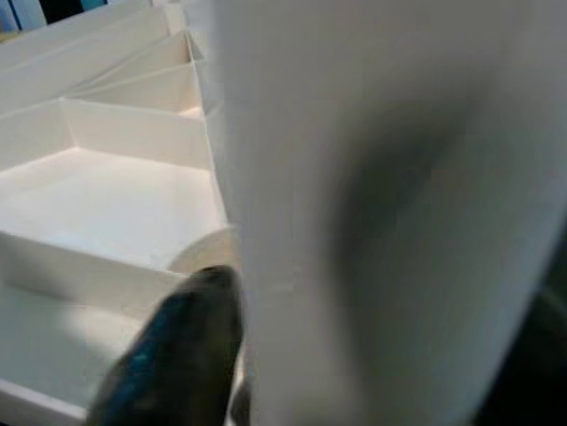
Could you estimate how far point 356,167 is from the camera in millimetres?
65

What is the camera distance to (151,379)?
0.199 ft

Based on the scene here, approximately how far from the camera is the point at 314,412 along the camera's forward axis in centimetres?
6.2

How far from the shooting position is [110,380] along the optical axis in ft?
0.215

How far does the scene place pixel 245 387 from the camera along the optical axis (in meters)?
0.069

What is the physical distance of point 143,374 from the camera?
62 millimetres
